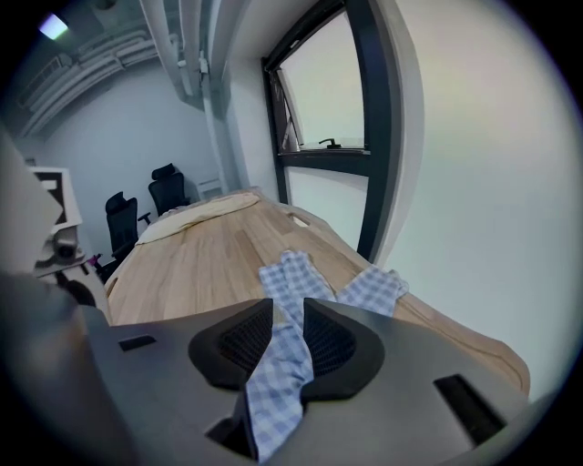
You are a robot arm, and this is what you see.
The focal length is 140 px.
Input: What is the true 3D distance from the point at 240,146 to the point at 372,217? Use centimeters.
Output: 110.1
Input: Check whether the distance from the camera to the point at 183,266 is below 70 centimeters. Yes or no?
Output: yes
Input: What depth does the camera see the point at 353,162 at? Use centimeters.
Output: 53.4
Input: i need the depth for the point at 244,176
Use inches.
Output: 47.2
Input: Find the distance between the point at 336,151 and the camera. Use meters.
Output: 0.603
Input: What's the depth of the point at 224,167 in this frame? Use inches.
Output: 60.2
